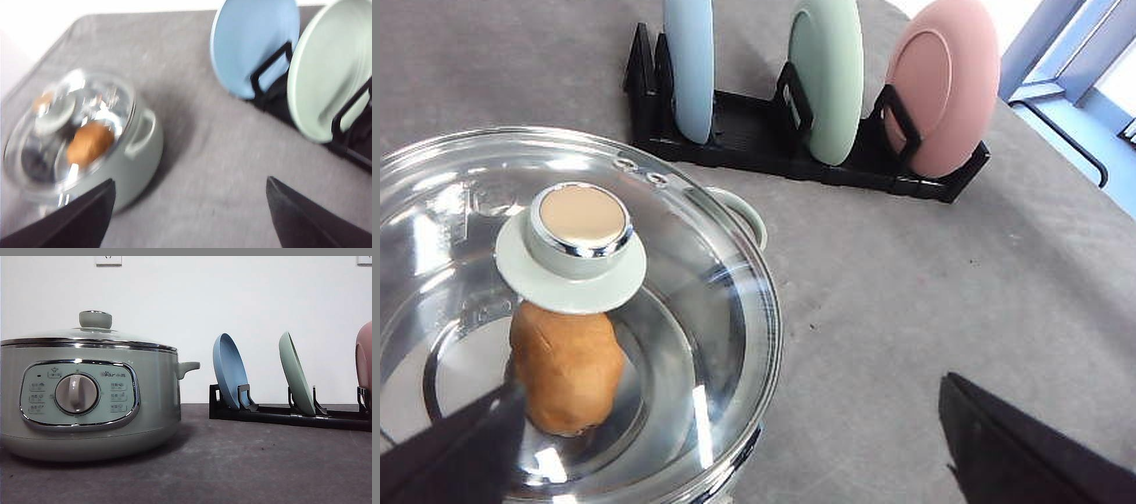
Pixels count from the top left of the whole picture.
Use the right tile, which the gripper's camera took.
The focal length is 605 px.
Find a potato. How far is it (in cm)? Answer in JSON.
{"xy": [565, 372], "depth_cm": 33.3}
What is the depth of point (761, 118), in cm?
73.2
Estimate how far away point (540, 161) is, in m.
0.387
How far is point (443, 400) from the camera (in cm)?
36.8
